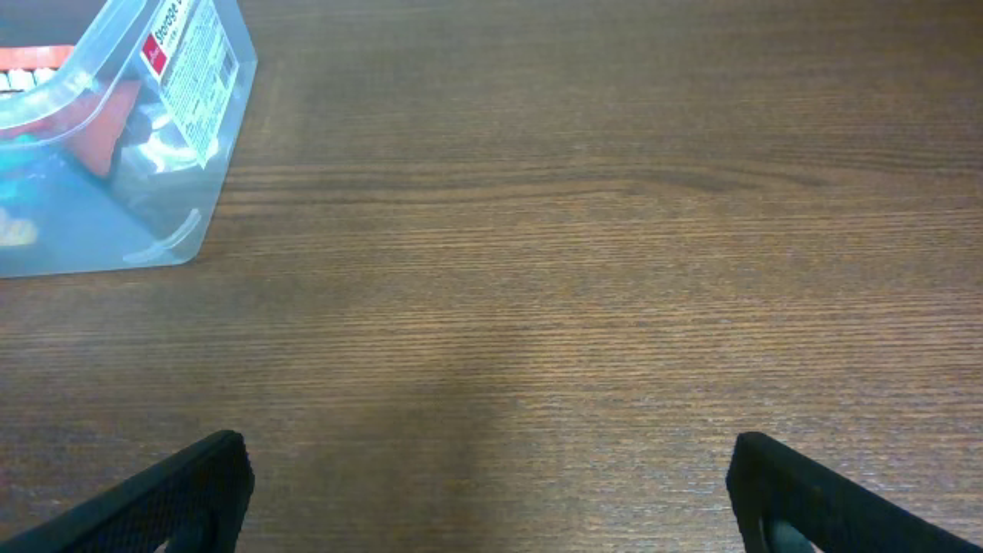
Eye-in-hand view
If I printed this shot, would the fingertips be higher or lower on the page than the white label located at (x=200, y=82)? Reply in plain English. The fingertips are lower in the shot.
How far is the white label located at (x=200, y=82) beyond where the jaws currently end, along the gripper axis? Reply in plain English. In the gripper's forward direction, the gap from the tips to the white label located at (x=200, y=82) measures 18.4 centimetres.
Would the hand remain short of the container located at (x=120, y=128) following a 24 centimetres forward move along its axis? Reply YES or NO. NO
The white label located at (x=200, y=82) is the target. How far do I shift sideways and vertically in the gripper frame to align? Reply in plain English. The sideways and vertical offset from the gripper's axis to the white label located at (x=200, y=82) is 14.0 centimetres to the left and 5.7 centimetres up.
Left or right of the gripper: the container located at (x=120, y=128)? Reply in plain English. Horizontally, the container located at (x=120, y=128) is offset from the gripper to the left.
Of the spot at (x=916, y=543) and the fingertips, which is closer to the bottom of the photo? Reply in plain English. The spot at (x=916, y=543) is closer to the bottom edge than the fingertips.
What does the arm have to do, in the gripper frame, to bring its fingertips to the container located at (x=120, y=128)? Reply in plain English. In the end effector's own frame, reaching the container located at (x=120, y=128) takes a move of 14.2 centimetres to the left, 4.4 centimetres up and 12.4 centimetres forward.
